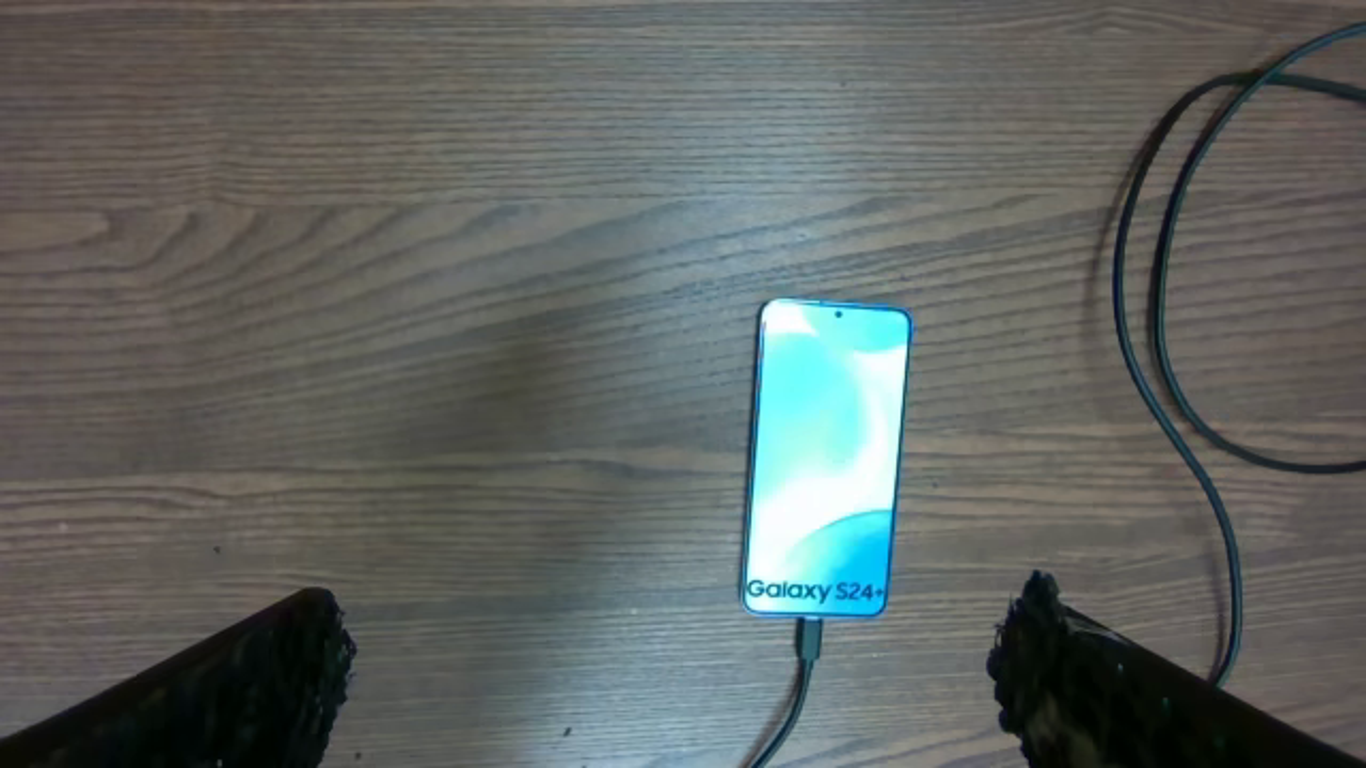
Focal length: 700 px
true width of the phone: 7 cm.
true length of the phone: 16 cm.
